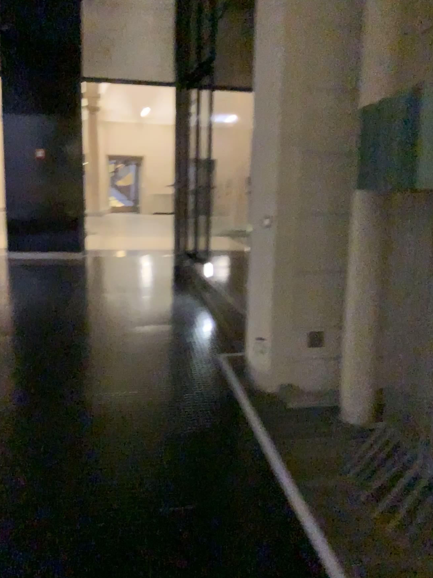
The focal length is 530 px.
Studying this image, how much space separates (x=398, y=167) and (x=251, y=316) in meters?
1.78

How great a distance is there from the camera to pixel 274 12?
11.0 feet

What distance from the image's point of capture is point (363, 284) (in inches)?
116

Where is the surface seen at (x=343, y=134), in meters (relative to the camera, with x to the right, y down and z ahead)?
(0.78, -0.94, 3.20)

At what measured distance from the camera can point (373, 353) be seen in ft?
9.96

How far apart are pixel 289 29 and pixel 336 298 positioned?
179cm

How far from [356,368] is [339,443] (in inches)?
17.4

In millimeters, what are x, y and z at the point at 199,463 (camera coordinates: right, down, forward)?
(-80, 833, 2554)

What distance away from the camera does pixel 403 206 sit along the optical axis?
2913 millimetres

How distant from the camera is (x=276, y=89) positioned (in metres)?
3.43

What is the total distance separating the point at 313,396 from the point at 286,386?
0.23m

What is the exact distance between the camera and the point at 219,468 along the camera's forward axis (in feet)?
8.27

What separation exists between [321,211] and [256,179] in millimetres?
491

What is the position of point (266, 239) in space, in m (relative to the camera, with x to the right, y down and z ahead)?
(0.34, -0.34, 3.59)

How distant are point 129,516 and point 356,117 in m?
2.46

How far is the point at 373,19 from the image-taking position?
11.2ft

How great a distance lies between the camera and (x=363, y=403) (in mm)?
3195

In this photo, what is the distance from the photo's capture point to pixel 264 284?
3650 mm
